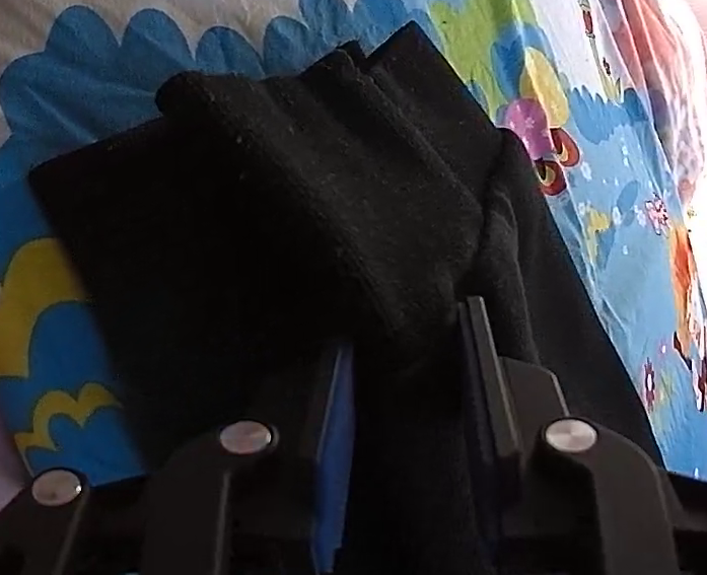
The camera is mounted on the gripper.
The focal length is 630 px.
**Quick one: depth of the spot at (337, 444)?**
94 mm

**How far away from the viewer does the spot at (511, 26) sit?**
335 mm

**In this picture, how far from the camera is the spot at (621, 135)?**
504 mm

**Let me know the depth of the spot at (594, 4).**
522 mm

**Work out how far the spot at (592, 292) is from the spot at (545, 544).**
318 mm

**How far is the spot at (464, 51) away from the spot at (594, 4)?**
322 mm

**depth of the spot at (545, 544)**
71 mm

